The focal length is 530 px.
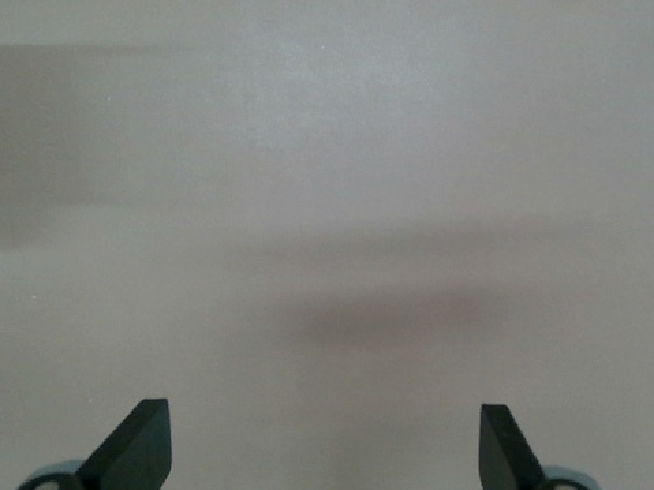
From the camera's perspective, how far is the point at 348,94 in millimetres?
573

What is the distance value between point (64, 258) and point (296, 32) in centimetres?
36.8

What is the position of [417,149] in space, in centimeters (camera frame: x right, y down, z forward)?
(10.1, -10.6, 57.9)

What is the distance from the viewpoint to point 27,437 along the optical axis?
0.67 m

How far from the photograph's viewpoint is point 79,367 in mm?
650

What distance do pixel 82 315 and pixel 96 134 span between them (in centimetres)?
21.1

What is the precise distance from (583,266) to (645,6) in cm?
29.4

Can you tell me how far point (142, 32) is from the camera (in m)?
0.57

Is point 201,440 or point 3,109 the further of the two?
point 201,440

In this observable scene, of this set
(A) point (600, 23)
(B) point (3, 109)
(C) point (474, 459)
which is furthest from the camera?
(C) point (474, 459)

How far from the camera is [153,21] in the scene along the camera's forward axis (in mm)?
572

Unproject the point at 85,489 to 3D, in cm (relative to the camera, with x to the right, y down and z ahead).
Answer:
(-5.2, 5.3, 12.0)

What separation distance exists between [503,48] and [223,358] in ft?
1.56

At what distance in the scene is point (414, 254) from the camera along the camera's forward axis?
0.60m

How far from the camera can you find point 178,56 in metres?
0.58

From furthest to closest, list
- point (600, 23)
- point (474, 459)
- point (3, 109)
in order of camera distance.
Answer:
point (474, 459)
point (3, 109)
point (600, 23)

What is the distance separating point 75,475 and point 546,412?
619 millimetres

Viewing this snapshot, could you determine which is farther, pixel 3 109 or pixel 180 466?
pixel 180 466

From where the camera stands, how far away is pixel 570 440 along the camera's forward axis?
631 millimetres

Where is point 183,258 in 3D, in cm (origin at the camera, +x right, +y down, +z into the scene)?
(-16.3, 1.5, 61.8)

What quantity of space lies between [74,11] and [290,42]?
23.4 cm

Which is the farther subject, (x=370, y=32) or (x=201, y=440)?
(x=201, y=440)

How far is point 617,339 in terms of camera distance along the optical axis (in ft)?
1.98
